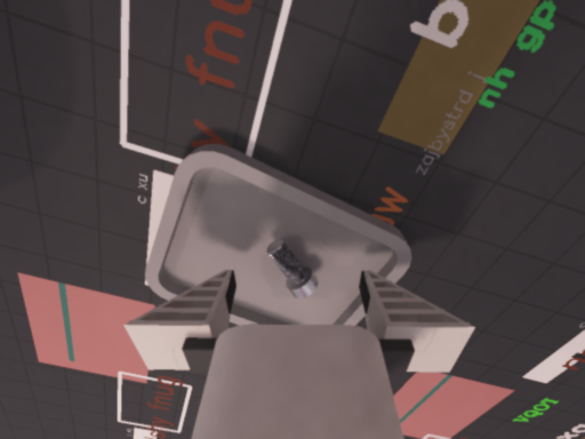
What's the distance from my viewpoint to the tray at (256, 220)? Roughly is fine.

0.17 m.

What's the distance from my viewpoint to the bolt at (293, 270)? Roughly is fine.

0.17 m.

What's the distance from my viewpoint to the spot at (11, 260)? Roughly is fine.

0.19 m.

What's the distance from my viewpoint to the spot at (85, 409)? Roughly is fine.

0.30 m.

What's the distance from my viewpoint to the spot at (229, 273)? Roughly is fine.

0.16 m.

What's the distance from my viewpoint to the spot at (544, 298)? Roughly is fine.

0.20 m.

